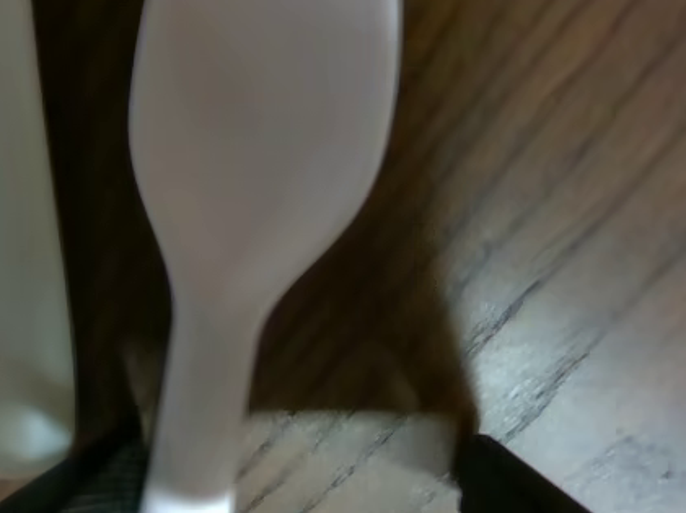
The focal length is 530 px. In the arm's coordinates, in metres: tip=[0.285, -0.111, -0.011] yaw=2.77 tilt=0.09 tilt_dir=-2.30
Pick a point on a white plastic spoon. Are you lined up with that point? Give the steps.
White plastic spoon: pixel (264, 72)
Where the gripper would land: (296, 462)
Offset right in the picture ≈ -0.004 m
Offset up in the picture ≈ 0.067 m
Picture right, in the arm's axes = (cos(yaw), sin(yaw)) = (cos(2.77), sin(2.77)) = (-0.932, 0.363)
Picture up, in the arm's axes = (-sin(yaw), cos(yaw)) = (-0.363, -0.932)
Move = offset right × picture right + offset up × picture up = -0.004 × (-0.932, 0.363) + 0.067 × (-0.363, -0.932) = (-0.021, -0.064) m
New position = tip + move = (0.285, -0.111) + (-0.021, -0.064) = (0.264, -0.175) m
Length of the move = √((-0.021)² + (-0.064)²) = 0.067 m
Lined up (within 0.02 m)? 0.067 ≥ 0.02, so no
